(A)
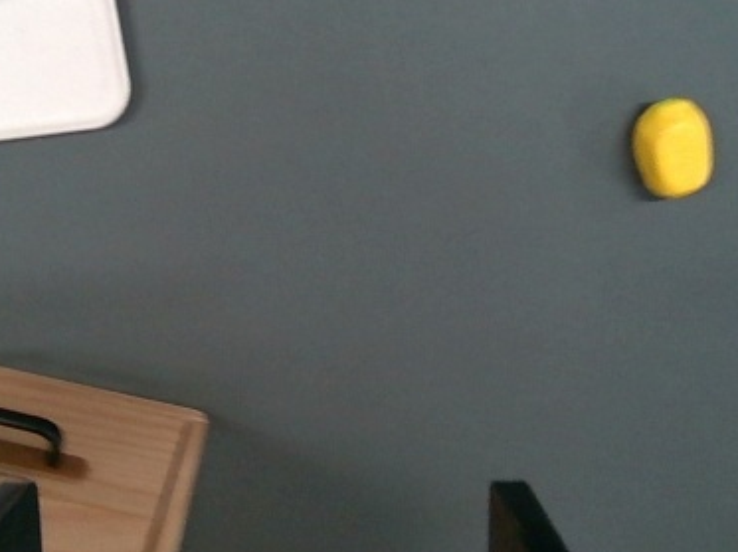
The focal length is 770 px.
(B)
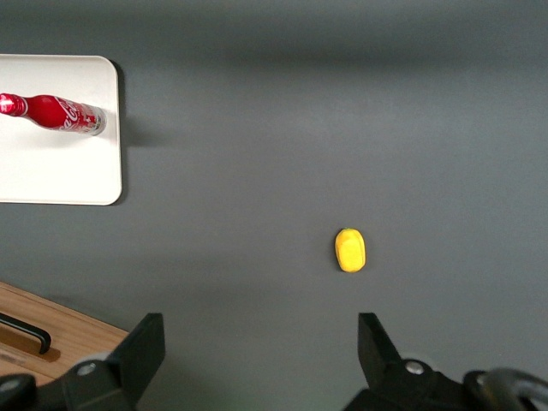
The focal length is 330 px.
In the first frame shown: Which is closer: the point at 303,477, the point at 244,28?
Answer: The point at 244,28
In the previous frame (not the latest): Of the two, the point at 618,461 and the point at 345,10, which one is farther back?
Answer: The point at 618,461
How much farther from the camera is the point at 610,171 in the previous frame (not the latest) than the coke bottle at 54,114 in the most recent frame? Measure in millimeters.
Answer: 167 mm
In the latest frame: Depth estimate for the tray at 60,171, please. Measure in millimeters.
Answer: Approximately 612 mm
